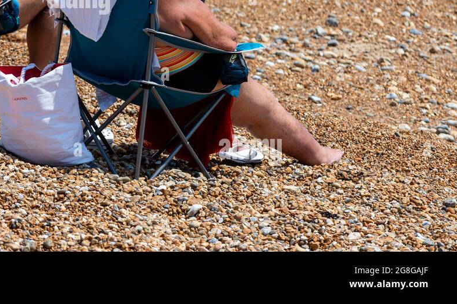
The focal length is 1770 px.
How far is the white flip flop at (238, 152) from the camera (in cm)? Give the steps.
Edge pixels: (221, 150), (263, 160)
True size: about 22.6 cm
Apparent size = sqrt((263 - 221)^2 + (160 - 150)^2) = 43 px
Depth = focal length * true size / apparent size = 1770 * 22.6 / 43 = 930.3 cm
